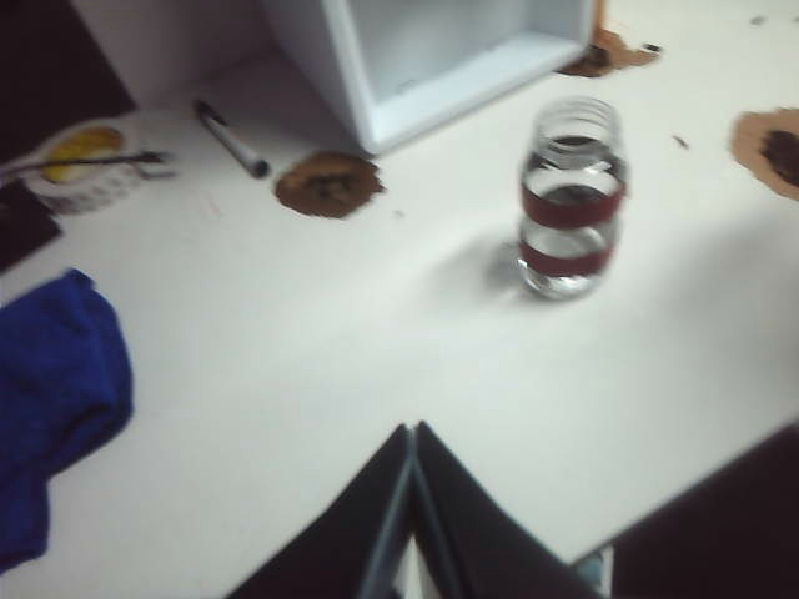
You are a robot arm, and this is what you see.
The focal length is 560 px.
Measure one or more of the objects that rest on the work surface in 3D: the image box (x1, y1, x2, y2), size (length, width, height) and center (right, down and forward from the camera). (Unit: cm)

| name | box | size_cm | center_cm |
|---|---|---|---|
| clear glass jar | [518, 97, 627, 300] | [5.7, 4.8, 13.2] | [10.5, -5.2, 36.0] |

